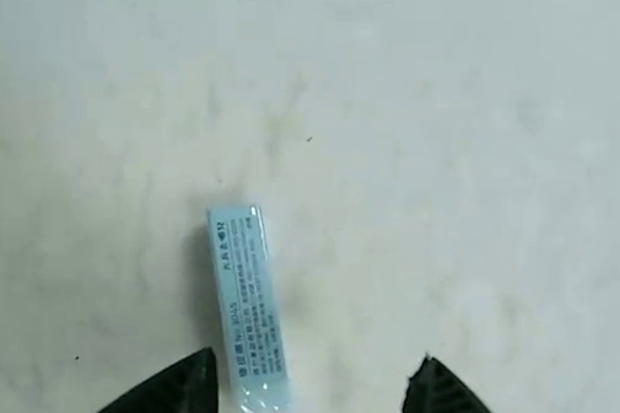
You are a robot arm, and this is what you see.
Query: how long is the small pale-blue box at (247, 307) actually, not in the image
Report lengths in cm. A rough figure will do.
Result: 6 cm
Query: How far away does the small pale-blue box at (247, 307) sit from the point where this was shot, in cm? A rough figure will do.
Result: 16 cm
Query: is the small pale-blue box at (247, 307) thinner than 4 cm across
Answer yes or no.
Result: yes
